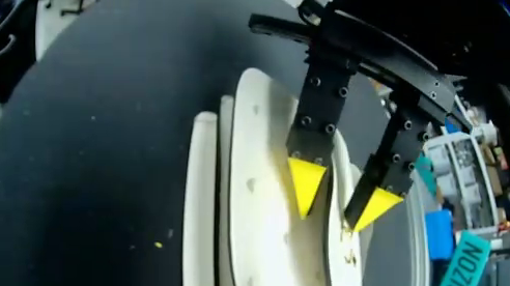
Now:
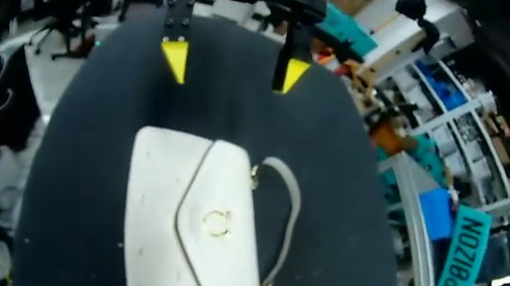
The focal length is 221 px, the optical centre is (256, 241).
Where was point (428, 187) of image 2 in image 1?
[432, 208]
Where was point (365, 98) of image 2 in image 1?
hidden
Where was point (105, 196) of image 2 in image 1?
[135, 154]
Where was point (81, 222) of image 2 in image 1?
[85, 194]
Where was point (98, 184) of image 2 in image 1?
[126, 133]
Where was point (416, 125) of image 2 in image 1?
hidden
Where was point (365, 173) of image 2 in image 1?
hidden
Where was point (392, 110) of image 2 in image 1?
hidden
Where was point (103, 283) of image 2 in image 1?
out of view
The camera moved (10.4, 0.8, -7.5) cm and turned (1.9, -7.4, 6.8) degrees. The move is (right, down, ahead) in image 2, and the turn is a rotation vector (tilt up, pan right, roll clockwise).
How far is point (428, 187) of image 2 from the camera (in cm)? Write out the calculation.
In image 1: (432, 208)
Lens distortion: too large to triangulate
Estimated depth ≈ 82.1 cm
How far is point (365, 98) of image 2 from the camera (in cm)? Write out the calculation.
In image 1: hidden, so can't triangulate
Estimated depth ≈ 212.2 cm
